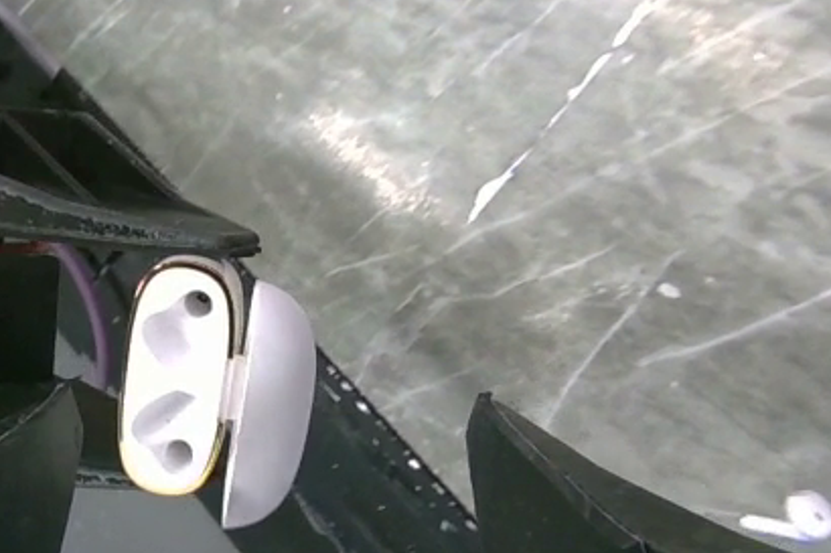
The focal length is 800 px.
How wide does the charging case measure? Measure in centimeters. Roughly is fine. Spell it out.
four centimetres

